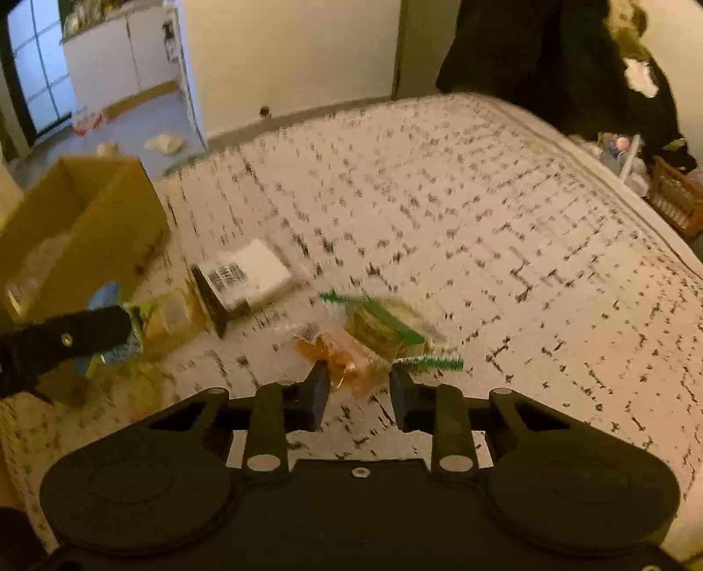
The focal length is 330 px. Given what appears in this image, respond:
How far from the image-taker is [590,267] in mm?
265

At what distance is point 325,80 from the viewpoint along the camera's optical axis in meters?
1.22

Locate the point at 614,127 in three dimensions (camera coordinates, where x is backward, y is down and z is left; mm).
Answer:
(-424, -307, -479)

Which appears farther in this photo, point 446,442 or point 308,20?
point 308,20

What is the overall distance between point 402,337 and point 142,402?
18.9cm

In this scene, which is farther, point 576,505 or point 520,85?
point 520,85

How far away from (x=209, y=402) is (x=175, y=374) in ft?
0.52

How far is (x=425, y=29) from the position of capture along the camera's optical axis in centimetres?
105.4

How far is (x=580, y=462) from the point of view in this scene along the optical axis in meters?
0.05

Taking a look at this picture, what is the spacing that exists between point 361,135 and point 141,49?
2.24 m

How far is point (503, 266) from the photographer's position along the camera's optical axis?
0.26 m

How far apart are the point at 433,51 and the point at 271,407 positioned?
1.49m

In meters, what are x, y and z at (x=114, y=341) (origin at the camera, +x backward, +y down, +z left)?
(-0.124, 0.025, 0.119)

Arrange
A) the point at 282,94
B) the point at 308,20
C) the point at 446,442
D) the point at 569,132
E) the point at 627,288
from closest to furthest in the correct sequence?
the point at 446,442, the point at 627,288, the point at 569,132, the point at 308,20, the point at 282,94

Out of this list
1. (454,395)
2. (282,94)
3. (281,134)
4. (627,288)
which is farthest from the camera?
(282,94)

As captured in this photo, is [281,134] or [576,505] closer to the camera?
[576,505]

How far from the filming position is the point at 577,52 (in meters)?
0.32

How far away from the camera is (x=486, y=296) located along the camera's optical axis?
0.24 metres

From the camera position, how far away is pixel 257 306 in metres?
0.23

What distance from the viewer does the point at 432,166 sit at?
0.34 m

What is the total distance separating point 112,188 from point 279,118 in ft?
4.05

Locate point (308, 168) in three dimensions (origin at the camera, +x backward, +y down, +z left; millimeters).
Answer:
(-344, -135, 58)

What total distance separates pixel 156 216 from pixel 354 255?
0.598 feet
